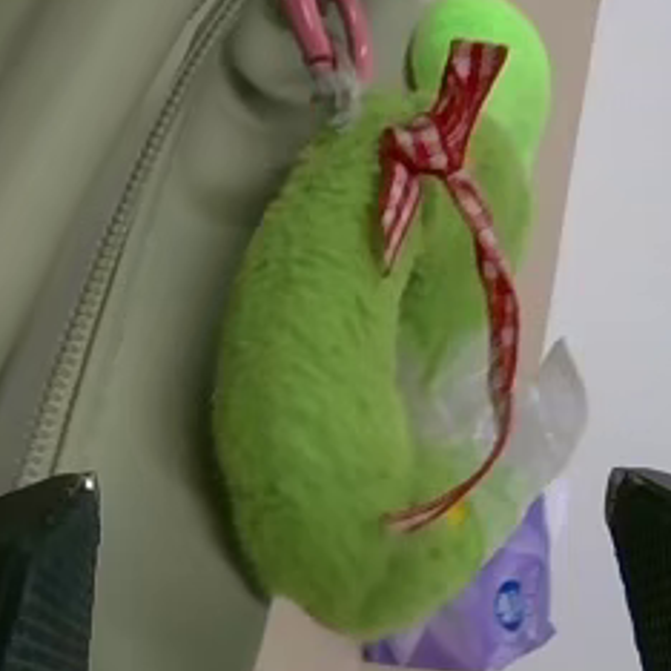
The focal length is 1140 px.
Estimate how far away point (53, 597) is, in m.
0.083
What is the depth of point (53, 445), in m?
0.114
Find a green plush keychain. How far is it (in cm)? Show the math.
Position in the image: (368, 279)
Edge pixels: (362, 637), (389, 90)
Size in pixels = sqrt((389 - 362)^2 + (637 - 90)^2) = 548 px
Physical size: about 6.7 cm
Distance = focal length * physical size / size in pixels = 1140 * 6.7 / 548 = 13.9 cm
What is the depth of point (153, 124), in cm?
12.1
